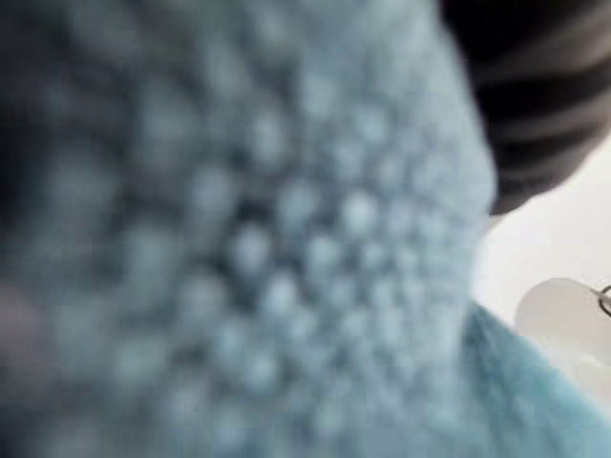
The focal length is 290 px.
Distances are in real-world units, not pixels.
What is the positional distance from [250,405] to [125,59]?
5.2 centimetres

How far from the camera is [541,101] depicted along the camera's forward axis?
6.4 centimetres

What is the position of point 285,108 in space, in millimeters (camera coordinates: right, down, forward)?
(-4, -18, 40)

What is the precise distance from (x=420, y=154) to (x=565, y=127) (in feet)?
0.163

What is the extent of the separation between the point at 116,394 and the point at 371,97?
0.181ft

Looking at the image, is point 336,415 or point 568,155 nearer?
point 336,415

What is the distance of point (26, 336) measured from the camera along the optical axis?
0.038 meters

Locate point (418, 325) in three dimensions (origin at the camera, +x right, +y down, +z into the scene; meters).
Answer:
(0.017, 0.014, 0.046)

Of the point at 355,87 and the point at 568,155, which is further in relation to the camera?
the point at 568,155

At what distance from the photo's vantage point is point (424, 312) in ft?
0.155

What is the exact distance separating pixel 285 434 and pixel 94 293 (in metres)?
0.033

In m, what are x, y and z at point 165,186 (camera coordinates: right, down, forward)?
(-0.023, -0.008, 0.045)

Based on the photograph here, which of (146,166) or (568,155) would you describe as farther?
(568,155)

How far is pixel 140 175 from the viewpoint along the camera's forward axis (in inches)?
1.73

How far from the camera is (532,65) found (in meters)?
0.058

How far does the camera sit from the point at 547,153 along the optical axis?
0.246 feet

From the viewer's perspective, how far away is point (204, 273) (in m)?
0.048

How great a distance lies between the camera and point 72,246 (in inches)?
1.60

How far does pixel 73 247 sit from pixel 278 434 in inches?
1.47

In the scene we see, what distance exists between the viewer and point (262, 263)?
0.051 m

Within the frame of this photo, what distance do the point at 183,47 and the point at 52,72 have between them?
17 mm
